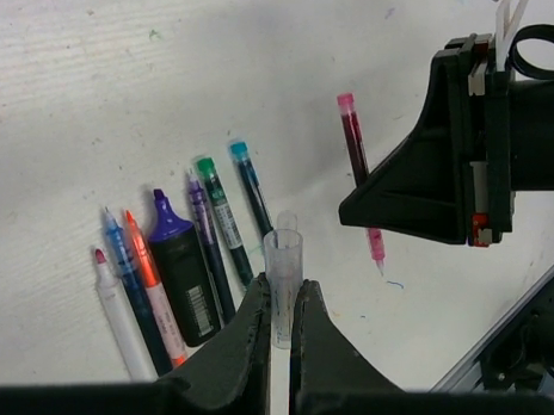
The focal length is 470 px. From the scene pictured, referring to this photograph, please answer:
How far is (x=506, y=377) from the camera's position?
1.656 feet

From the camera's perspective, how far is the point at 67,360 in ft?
0.831

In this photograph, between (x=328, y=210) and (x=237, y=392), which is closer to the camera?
(x=237, y=392)

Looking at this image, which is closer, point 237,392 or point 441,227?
point 237,392

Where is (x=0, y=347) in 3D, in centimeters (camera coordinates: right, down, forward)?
(-13.3, 6.8, 23.6)

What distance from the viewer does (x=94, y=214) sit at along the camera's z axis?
9.98 inches

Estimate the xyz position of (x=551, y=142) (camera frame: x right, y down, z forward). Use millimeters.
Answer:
(125, -30, 201)

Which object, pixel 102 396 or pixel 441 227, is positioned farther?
pixel 441 227

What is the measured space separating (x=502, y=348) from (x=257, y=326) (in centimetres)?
49.8

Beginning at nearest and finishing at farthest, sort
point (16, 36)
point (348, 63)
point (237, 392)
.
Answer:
point (237, 392) → point (16, 36) → point (348, 63)

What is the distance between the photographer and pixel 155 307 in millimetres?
269

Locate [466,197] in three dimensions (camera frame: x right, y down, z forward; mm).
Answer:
(93, -5, 222)

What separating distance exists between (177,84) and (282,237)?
171 millimetres

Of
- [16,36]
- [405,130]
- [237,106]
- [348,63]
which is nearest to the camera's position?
[16,36]

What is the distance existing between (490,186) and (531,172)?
23 millimetres

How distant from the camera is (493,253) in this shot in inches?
19.57

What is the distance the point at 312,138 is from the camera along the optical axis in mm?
331

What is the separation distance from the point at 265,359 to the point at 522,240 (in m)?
0.538

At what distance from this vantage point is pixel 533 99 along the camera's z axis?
0.203 metres

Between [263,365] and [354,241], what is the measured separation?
11.38 inches

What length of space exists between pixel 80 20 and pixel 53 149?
6.5 cm

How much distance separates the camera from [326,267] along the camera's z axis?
35.3 cm

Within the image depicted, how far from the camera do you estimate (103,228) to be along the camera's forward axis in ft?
0.841
